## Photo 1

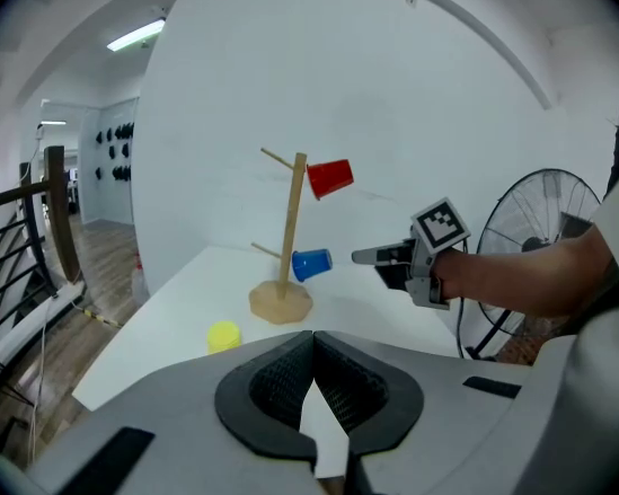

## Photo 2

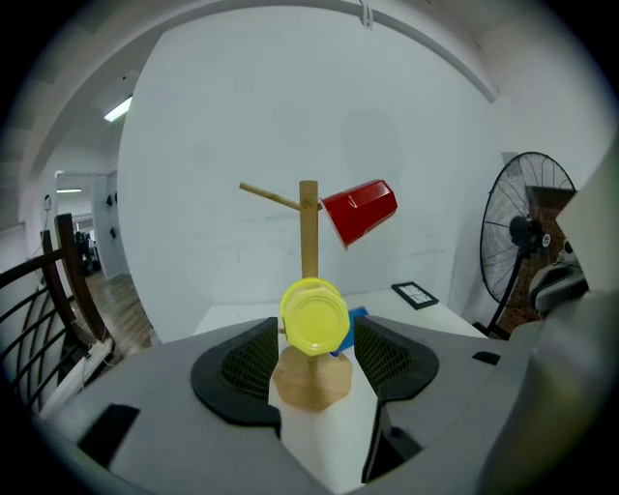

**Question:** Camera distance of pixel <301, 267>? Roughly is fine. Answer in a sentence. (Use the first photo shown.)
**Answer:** The camera sees pixel <301, 267> at a depth of 0.36 m.

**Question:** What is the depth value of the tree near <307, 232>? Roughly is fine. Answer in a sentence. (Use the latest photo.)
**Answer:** The camera is separated from the tree near <307, 232> by 0.16 m.

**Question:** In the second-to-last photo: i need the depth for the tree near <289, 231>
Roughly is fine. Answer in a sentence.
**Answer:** Seen from the camera, the tree near <289, 231> lies at a depth of 0.35 m.

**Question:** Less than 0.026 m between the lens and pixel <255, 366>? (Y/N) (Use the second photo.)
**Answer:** N

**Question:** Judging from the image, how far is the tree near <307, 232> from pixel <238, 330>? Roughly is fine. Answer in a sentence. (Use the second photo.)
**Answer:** The distance of the tree near <307, 232> from pixel <238, 330> is about 0.12 m.

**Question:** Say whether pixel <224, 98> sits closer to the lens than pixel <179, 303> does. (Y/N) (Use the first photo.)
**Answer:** N

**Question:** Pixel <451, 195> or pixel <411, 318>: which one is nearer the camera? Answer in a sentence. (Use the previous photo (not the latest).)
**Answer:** Of pixel <451, 195> and pixel <411, 318>, the lower depth value goes to pixel <411, 318>.

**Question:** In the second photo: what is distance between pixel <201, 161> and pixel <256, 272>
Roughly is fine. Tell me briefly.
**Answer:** Straight-line distance, pixel <201, 161> to pixel <256, 272>: 0.38 m.

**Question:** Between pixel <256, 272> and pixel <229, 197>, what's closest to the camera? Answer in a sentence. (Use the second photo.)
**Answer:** Comparing how far pixel <256, 272> and pixel <229, 197> are from the camera, the nearer is pixel <229, 197>.

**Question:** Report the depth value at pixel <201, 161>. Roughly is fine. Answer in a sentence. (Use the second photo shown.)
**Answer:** The depth of pixel <201, 161> is 0.34 m.

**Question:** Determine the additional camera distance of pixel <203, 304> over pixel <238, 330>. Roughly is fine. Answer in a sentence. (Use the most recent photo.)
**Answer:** From the viewpoint, pixel <203, 304> is farther than pixel <238, 330> by approximately 0.37 m.

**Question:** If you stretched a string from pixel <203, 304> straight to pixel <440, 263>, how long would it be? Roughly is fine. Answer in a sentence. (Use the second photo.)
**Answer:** Pixel <440, 263> lies at a distance from pixel <203, 304> of about 1.03 m.

